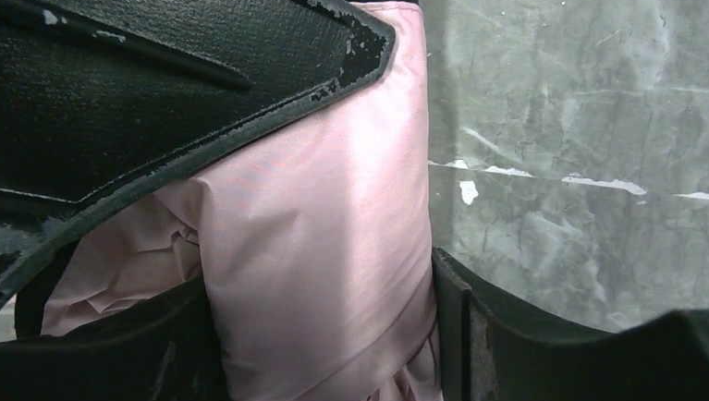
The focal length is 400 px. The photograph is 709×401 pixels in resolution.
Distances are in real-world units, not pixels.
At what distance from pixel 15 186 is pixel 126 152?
0.017 meters

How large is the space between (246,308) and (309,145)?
0.139 ft

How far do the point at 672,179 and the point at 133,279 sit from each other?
183 millimetres

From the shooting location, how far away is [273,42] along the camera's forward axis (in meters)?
0.077

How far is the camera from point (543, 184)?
0.470ft

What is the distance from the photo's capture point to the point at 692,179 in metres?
0.140

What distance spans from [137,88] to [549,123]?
0.415 feet

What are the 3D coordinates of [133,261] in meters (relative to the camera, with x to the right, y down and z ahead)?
(-0.064, 0.018, 0.116)

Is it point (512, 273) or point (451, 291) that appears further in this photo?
point (512, 273)

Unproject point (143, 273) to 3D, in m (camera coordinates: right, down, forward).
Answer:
(-0.062, 0.021, 0.117)

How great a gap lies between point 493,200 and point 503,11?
6.4 centimetres

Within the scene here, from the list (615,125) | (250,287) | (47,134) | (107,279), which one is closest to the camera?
(47,134)

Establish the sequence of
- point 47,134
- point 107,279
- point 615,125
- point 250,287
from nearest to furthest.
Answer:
point 47,134 → point 250,287 → point 107,279 → point 615,125

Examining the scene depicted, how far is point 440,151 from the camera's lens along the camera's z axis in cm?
14.3

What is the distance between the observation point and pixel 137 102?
0.069 meters

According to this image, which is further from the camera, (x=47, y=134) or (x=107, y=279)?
(x=107, y=279)

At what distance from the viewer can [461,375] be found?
9.7 cm

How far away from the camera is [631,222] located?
0.475 ft

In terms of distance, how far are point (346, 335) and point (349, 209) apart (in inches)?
1.32

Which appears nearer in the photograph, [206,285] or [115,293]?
[206,285]

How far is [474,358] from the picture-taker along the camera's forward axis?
86 millimetres

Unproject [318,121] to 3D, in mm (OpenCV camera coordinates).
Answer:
(-8, -18, 93)

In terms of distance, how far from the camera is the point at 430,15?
133 mm
